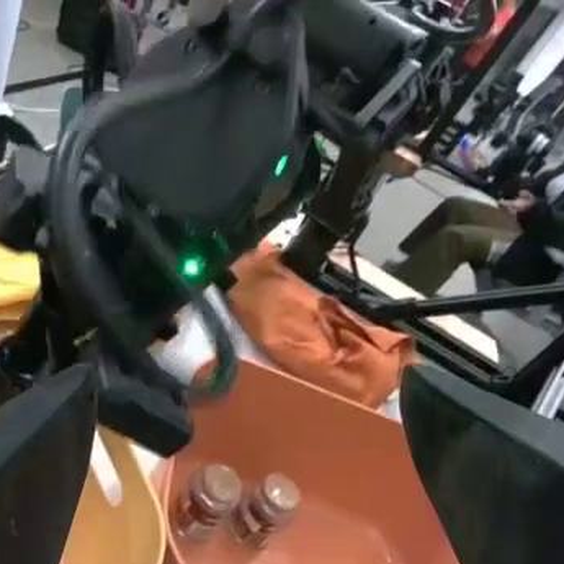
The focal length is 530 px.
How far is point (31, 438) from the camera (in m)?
0.073
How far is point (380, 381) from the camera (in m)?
0.602
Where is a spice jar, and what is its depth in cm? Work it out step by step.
Location: (208, 501)
Endpoints: (188, 537), (227, 467)
Apparent size = √((227 − 188)² + (537 − 467)²) = 80 px
Real size ≈ 6.3 cm
Depth = focal length × real size / apparent size = 530 × 6.3 / 80 = 41.7 cm
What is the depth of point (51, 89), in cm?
319.8
